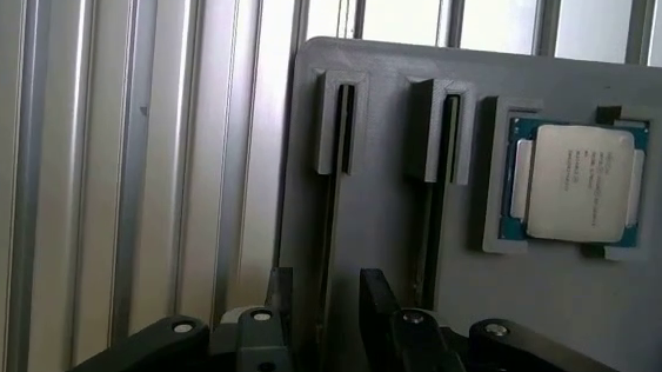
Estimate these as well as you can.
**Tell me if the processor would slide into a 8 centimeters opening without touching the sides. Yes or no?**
yes

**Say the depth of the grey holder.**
approx. 18.0 centimeters

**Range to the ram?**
approx. 16.7 centimeters

